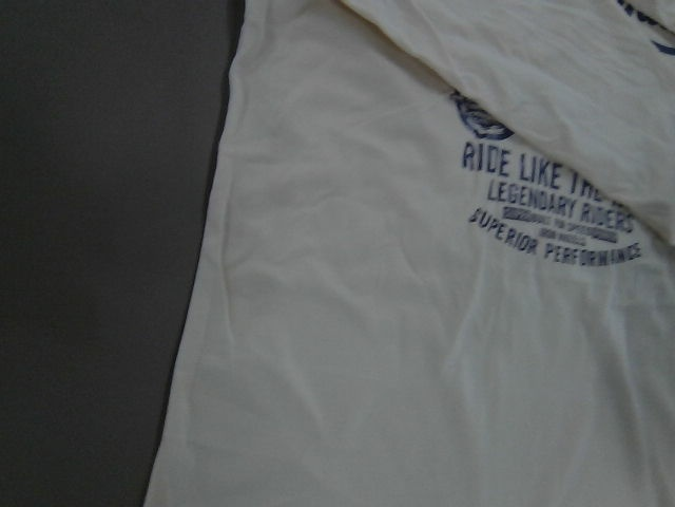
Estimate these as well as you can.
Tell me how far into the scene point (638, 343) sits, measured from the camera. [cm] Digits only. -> 32.5
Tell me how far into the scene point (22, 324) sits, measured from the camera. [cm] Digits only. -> 22.0
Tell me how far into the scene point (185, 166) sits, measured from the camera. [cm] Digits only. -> 24.0
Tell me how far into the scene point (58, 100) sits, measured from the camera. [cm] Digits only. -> 22.3
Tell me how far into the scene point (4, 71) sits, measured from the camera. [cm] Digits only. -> 21.6
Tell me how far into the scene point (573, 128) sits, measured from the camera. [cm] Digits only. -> 30.3
